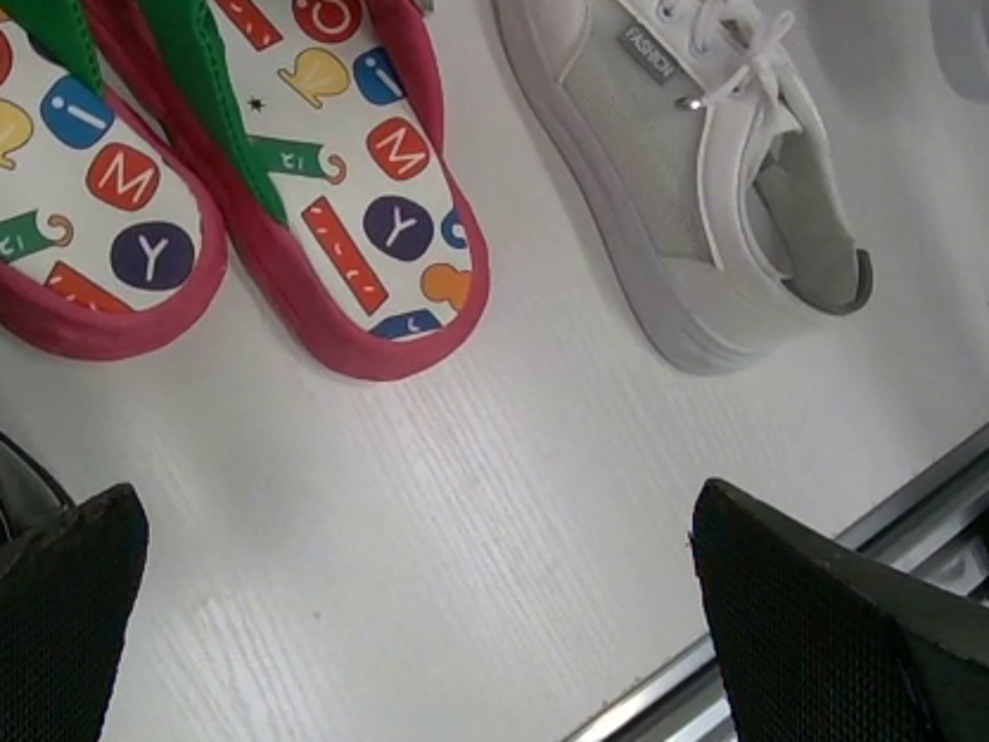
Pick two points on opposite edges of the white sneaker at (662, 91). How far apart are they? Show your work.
Actual size ≈ 10.1 cm
Opposite edges: (558, 144), (789, 28)
Size in pixels = √((789 − 558)² + (144 − 28)²) = 258 px
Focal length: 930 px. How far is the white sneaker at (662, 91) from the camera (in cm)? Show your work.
Distance = focal length × actual size ÷ size in pixels = 930 × 10.1 ÷ 258 = 36.4 cm
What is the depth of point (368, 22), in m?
0.348
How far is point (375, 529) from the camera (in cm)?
36.9
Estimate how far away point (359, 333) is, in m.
0.335
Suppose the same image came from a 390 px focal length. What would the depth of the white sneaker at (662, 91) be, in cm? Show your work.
Distance = focal length × actual size ÷ size in pixels = 390 × 10.1 ÷ 258 = 15.3 cm
